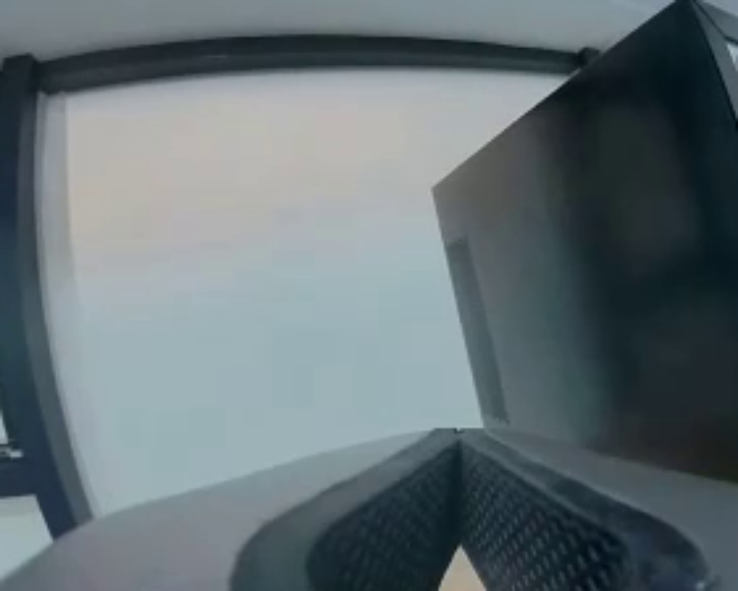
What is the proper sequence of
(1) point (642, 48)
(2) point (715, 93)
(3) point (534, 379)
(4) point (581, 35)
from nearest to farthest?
(2) point (715, 93)
(1) point (642, 48)
(3) point (534, 379)
(4) point (581, 35)

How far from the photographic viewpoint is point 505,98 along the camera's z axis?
102.4cm

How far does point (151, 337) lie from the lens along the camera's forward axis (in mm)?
835

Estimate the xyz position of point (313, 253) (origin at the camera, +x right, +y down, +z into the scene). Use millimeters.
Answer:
(-126, -93, 906)

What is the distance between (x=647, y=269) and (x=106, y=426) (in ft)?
3.283

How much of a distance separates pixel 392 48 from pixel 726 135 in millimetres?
1007

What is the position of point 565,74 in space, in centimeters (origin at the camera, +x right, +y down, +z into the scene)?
(63.4, -72.6, 107.3)

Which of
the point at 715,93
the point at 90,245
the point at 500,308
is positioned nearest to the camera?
the point at 715,93

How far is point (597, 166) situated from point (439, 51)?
958mm

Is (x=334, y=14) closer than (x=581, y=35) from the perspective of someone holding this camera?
Yes

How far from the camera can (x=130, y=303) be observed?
828 mm

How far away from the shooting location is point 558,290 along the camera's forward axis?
10.41 inches

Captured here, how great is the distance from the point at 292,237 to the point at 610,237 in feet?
2.515

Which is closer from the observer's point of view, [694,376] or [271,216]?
[694,376]

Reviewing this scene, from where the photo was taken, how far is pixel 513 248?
31.5 cm

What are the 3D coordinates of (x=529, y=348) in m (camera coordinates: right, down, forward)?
(0.132, 0.047, 0.315)

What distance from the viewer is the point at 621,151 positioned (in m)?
0.181

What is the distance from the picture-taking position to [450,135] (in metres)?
0.982

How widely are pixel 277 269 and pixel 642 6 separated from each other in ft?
4.099

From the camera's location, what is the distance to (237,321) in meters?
0.869

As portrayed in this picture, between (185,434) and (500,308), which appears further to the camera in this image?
(185,434)

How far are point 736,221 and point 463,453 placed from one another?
155 millimetres

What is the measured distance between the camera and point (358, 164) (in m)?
0.930
